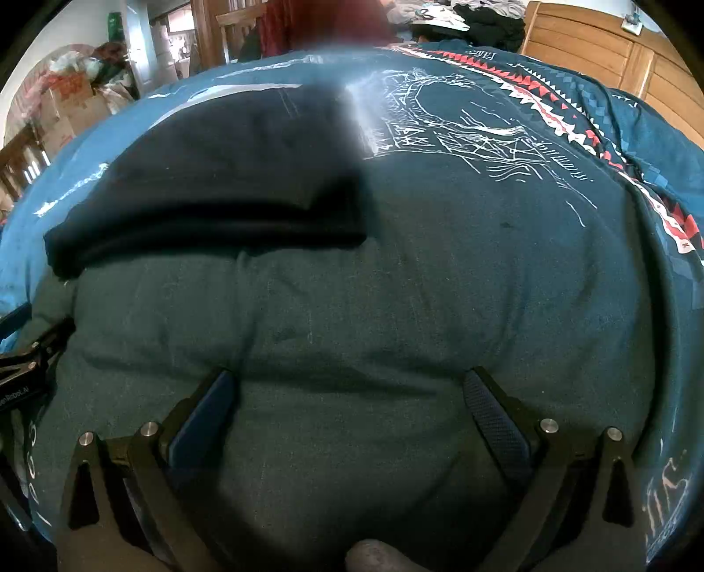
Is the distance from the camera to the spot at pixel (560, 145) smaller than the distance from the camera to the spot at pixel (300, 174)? No.
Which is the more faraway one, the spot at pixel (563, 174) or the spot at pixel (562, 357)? spot at pixel (563, 174)
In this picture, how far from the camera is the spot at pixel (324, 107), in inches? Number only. 7.6
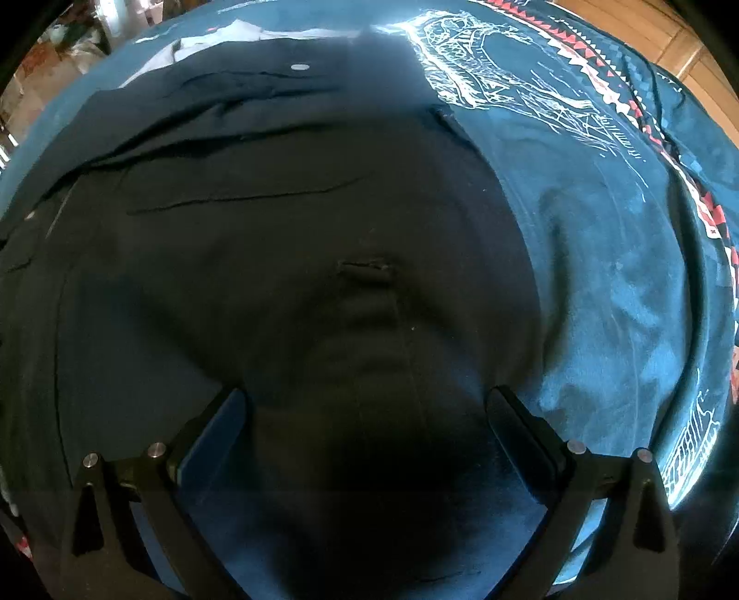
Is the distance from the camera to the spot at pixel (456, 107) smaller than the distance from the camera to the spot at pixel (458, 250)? No.
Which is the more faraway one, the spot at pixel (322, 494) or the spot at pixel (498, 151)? spot at pixel (498, 151)
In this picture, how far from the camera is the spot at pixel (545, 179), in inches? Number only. 5.4
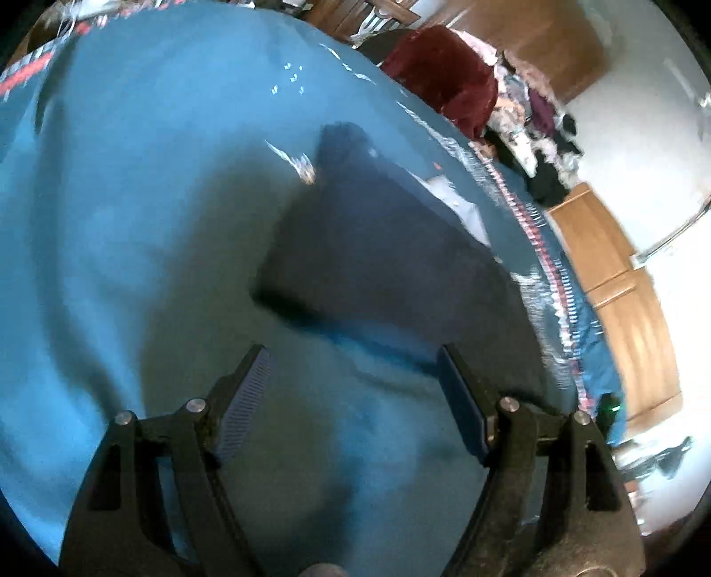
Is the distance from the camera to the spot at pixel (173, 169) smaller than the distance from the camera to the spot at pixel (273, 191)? Yes.
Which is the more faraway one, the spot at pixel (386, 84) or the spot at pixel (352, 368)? spot at pixel (386, 84)
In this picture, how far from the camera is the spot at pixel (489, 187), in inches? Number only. 30.7
